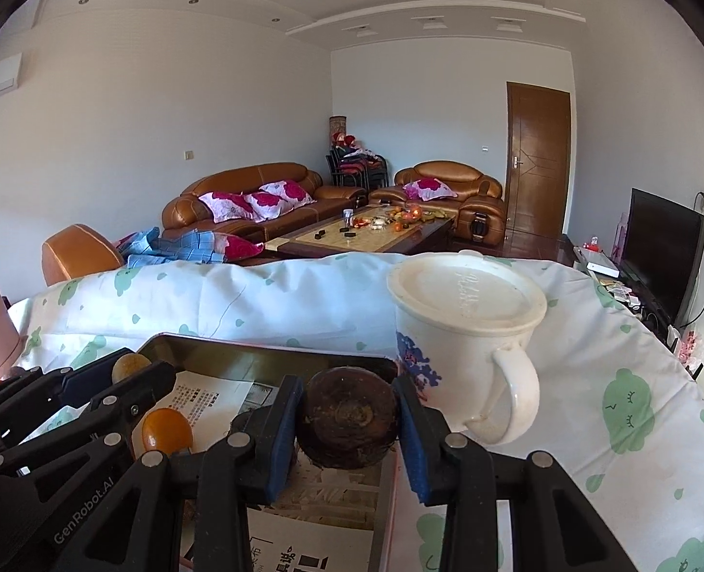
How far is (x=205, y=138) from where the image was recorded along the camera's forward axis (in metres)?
2.48

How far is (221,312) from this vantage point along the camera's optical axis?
0.874 feet

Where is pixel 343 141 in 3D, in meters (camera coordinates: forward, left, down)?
(3.913, 0.116, -2.084)

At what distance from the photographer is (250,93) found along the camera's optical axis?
278.3 centimetres

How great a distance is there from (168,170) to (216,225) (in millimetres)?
949

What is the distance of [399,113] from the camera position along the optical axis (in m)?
3.69

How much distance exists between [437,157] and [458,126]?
1.825 feet

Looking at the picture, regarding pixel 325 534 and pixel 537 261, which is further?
pixel 537 261

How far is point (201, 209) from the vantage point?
2.21 meters

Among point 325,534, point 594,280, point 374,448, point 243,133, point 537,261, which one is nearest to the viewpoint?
point 374,448

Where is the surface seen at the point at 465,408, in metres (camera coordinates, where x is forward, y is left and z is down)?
(0.160, -0.069, 0.073)

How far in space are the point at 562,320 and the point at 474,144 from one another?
13.204ft

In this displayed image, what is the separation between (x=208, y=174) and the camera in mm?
2629

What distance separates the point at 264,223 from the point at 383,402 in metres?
2.40

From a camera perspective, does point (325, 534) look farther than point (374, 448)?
Yes

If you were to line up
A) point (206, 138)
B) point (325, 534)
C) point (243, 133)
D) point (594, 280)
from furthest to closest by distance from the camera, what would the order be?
point (243, 133), point (206, 138), point (594, 280), point (325, 534)

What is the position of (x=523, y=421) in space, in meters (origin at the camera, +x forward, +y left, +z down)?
(0.119, -0.087, 0.066)

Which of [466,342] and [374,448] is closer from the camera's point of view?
[374,448]

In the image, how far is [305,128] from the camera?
3.69 m

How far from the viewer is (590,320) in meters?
0.20

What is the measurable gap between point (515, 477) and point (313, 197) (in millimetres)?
3440

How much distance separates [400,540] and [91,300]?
16.59 inches

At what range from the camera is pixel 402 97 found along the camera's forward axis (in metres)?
3.58
